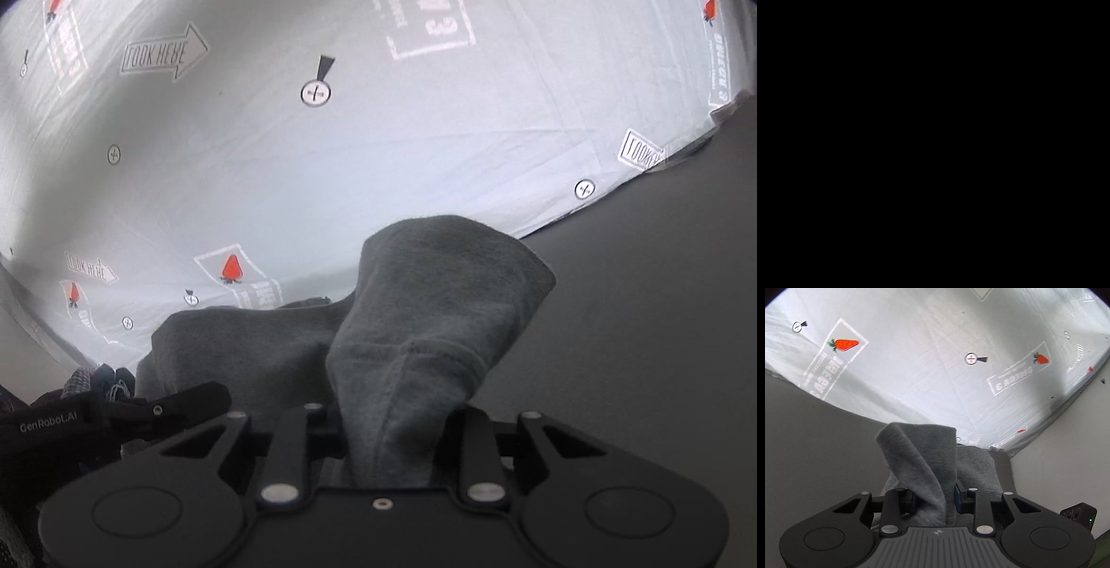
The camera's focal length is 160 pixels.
What's the depth to the surface at (964, 391)?
1: 17.6 centimetres
2: 26.1 centimetres
3: 38.9 centimetres
Answer:
3
If you measured from the camera, would the surface at (855, 437) or the surface at (1010, 516) be closer?
1: the surface at (855, 437)
2: the surface at (1010, 516)
Answer:
2
Is the surface at (843, 430) in front of the surface at (932, 412), as seen from the camera?
1: No
2: Yes
Answer:
2
